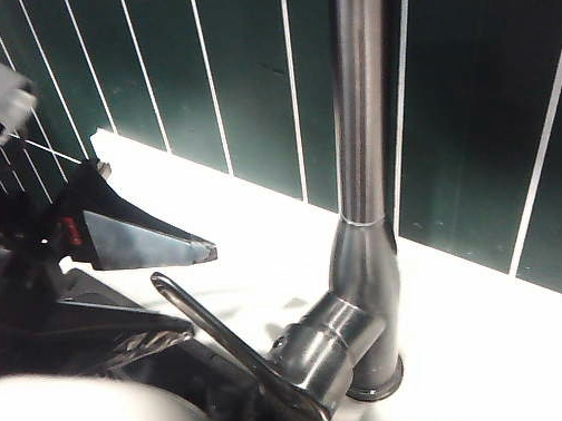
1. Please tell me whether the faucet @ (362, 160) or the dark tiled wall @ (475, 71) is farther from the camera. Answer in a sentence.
The dark tiled wall lies farther out.
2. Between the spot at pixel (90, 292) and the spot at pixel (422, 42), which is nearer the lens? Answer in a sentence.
That's the spot at pixel (422, 42).
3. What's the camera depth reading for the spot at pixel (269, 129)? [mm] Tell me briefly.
Looks like 374 mm.
